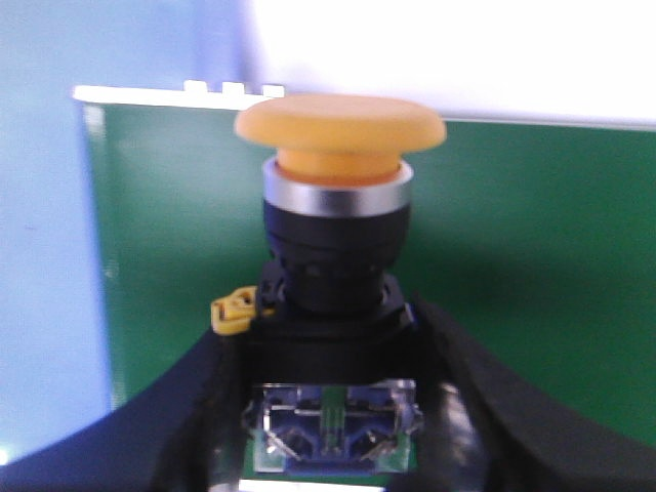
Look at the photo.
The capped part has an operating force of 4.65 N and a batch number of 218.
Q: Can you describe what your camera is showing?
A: An orange-capped push-button-like part with a silver ring and black body is at the gripper's fingers, above a dark green surface with blue and white areas around it.
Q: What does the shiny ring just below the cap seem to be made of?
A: It seems to be made of metal.
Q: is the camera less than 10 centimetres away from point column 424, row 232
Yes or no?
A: no
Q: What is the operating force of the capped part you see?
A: Its operating force is 4.65 N.
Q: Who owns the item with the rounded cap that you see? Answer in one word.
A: Unknown
